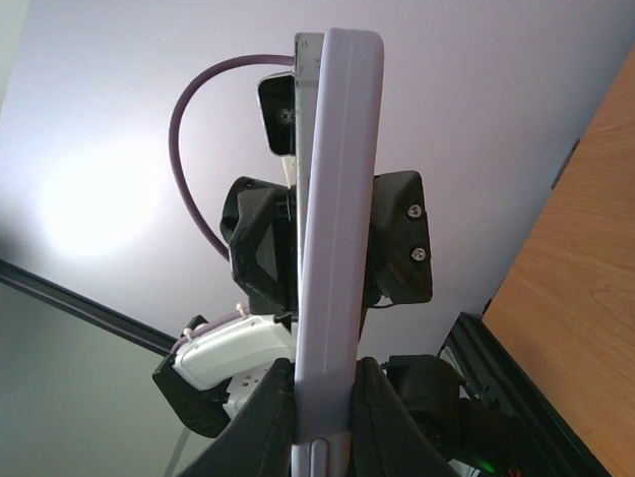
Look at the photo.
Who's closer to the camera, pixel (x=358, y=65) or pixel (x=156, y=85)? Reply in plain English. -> Comparing pixel (x=358, y=65) and pixel (x=156, y=85), the smaller distance from the camera belongs to pixel (x=358, y=65).
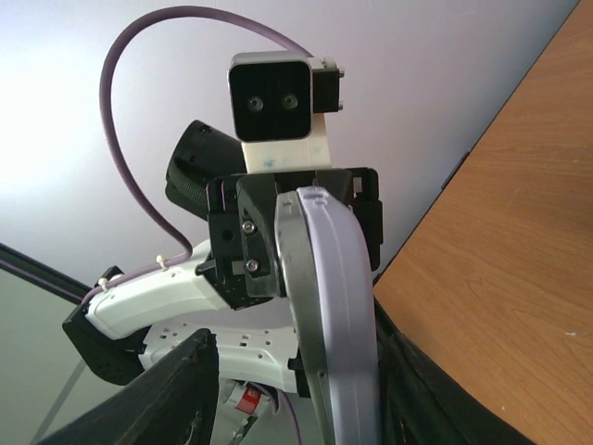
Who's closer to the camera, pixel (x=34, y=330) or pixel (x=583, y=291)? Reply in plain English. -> Comparing pixel (x=34, y=330) and pixel (x=583, y=291), the smaller distance from the camera belongs to pixel (x=583, y=291).
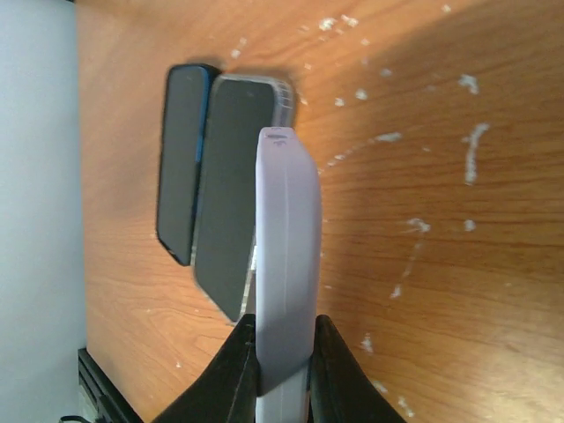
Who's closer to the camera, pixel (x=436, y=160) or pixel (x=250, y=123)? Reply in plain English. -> Comparing pixel (x=436, y=160) and pixel (x=250, y=123), the smaller distance from the camera belongs to pixel (x=436, y=160).
